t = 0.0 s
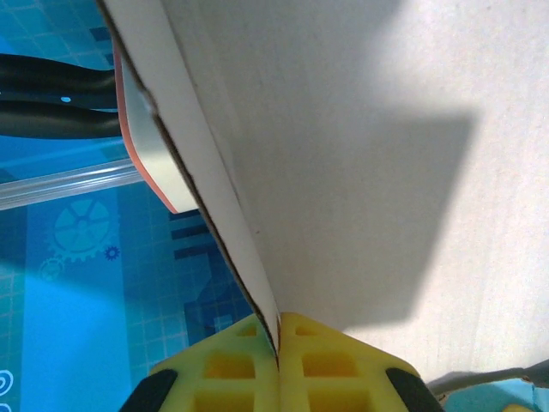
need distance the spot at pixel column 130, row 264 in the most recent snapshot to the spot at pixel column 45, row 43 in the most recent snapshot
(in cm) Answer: 40.2 cm.
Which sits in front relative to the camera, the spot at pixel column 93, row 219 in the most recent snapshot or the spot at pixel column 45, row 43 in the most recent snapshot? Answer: The spot at pixel column 45, row 43 in the most recent snapshot.
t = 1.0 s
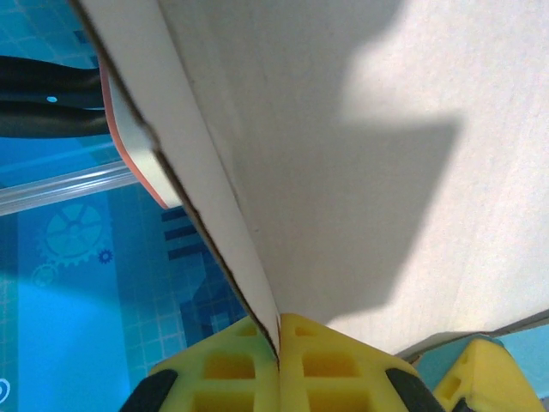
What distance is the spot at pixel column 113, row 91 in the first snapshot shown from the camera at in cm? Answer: 27.3 cm.
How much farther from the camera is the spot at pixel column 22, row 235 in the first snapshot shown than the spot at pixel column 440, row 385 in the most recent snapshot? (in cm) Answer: 55.2 cm.
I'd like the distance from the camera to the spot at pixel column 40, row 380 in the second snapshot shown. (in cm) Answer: 59.2 cm.
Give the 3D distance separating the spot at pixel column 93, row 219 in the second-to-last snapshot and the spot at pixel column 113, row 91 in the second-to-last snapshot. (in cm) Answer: 51.7 cm.
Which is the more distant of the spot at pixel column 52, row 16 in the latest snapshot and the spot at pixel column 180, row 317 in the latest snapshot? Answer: The spot at pixel column 180, row 317 in the latest snapshot.
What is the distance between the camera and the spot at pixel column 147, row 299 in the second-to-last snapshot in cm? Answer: 64.6 cm.
